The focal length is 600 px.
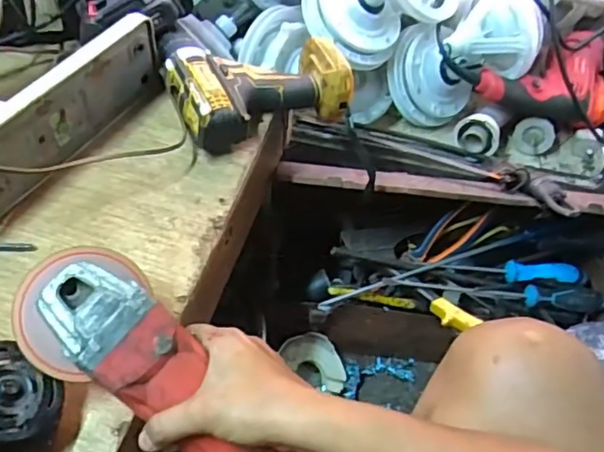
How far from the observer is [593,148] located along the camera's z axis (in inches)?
32.14

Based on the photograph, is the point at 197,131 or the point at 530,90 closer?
the point at 197,131

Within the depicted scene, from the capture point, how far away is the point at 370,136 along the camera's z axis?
2.691 feet

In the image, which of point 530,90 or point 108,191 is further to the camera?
point 530,90

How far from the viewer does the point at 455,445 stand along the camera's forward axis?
1.112 ft

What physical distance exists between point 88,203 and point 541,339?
415 millimetres

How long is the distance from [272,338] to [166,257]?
261mm

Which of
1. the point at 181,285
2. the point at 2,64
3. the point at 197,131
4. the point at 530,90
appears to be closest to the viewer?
the point at 181,285

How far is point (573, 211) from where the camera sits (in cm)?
65.0

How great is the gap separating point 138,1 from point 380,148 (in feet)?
1.171

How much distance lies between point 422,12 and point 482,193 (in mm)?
250

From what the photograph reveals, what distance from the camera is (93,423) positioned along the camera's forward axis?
0.457 m

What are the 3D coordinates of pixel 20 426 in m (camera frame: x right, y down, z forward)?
(-0.194, 0.138, 0.410)

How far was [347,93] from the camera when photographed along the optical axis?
2.101 feet

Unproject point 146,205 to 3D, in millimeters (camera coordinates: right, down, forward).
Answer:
(-150, -20, 574)

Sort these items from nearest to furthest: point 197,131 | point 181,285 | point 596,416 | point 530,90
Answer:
1. point 596,416
2. point 181,285
3. point 197,131
4. point 530,90

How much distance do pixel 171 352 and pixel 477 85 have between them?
0.581 meters

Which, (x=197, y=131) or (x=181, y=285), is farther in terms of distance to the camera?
(x=197, y=131)

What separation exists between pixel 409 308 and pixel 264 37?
15.52 inches

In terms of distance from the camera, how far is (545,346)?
15.04 inches

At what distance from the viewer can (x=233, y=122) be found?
0.584 meters

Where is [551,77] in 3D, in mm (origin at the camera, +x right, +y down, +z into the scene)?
(335, -199, 801)

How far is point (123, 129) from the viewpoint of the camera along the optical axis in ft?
2.074
